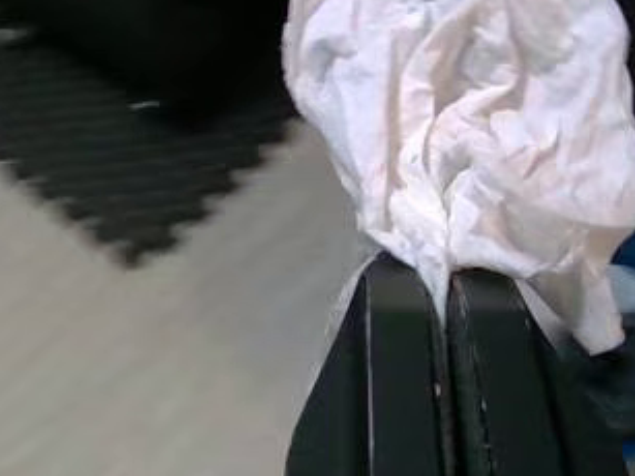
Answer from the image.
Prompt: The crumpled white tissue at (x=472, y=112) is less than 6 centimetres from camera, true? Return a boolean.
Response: False

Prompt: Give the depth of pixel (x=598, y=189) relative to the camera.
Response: 11.1 centimetres.

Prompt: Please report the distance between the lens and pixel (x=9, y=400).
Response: 92.7 centimetres.

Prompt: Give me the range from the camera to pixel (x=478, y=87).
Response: 11.8 centimetres.

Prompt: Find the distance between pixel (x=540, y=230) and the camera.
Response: 10.7 centimetres.

